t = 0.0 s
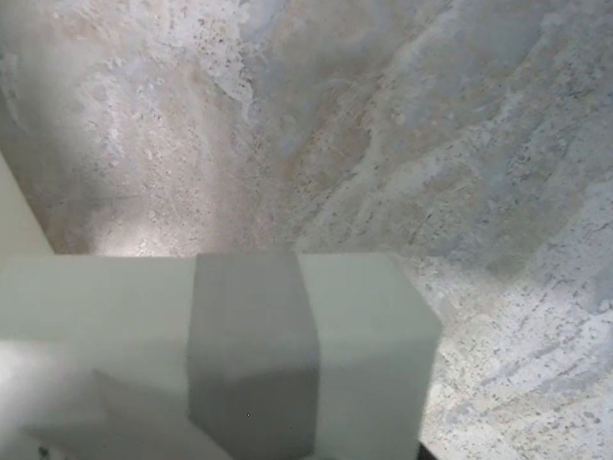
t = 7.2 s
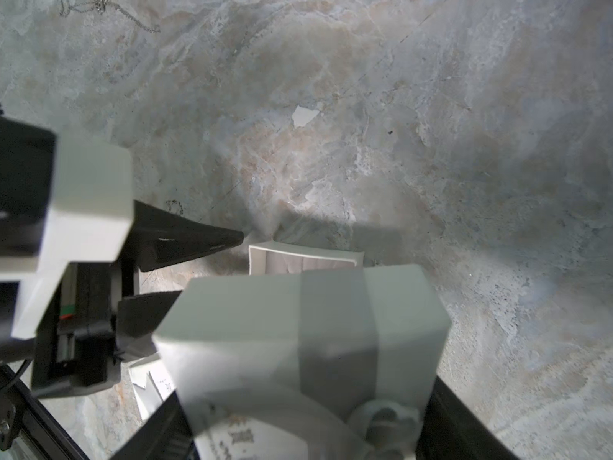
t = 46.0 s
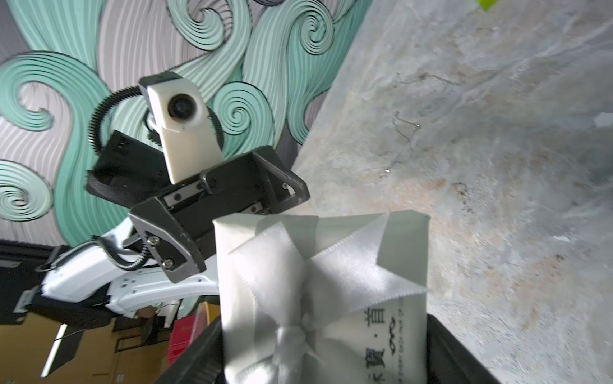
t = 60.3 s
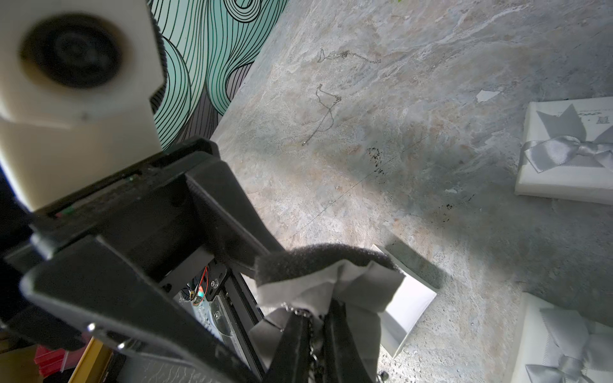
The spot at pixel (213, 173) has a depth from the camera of 11 centimeters.
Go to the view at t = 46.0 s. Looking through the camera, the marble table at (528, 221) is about 24 centimeters away.
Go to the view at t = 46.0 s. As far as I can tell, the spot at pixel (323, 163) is 57 centimeters from the camera.
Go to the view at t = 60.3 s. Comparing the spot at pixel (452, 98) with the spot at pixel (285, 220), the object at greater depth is the spot at pixel (285, 220).
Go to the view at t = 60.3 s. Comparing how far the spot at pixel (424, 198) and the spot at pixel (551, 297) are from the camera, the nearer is the spot at pixel (551, 297).
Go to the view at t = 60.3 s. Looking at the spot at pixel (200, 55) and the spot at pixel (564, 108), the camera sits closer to the spot at pixel (564, 108).
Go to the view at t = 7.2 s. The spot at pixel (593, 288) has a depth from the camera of 14 centimeters.
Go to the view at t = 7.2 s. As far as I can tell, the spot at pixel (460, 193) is 16 centimeters from the camera.
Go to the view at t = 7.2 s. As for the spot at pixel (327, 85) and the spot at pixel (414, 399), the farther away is the spot at pixel (327, 85).
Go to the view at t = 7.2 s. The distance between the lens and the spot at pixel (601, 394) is 14 centimeters.
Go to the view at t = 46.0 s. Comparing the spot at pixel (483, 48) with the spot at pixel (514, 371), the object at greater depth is the spot at pixel (483, 48).
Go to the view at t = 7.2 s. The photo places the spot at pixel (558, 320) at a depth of 15 centimeters.
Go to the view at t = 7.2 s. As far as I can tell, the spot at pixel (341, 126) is 18 centimeters from the camera.
